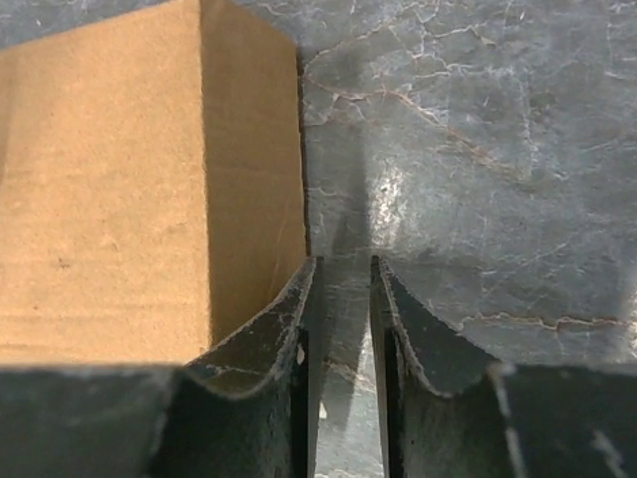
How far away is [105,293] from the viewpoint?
145mm

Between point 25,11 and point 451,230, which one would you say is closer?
point 451,230

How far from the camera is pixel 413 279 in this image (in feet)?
0.524

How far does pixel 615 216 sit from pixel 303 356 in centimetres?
9.4

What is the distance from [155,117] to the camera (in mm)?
135

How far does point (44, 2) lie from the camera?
0.229 metres

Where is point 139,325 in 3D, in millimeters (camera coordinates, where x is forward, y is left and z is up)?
(140, 45, -22)

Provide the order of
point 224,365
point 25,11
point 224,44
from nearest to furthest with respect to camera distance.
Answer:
point 224,365 < point 224,44 < point 25,11

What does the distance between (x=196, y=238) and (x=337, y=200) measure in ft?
0.179

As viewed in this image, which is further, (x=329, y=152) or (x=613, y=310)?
(x=329, y=152)

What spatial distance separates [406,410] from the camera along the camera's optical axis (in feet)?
0.214

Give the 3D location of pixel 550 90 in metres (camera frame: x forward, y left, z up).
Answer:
(0.140, -0.064, 0.041)

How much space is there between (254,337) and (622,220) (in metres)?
0.101

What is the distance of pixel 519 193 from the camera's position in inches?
5.69

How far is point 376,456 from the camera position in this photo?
16.8cm

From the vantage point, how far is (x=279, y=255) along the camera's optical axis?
0.504ft

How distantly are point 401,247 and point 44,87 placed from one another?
113mm

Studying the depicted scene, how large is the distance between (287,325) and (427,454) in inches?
1.82

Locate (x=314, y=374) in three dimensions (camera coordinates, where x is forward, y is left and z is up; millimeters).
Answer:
(112, 1, -28)

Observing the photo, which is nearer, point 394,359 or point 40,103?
point 394,359

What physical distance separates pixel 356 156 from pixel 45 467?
14.3 cm

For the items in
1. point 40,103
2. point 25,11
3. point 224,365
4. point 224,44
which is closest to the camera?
point 224,365

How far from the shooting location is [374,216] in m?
0.164
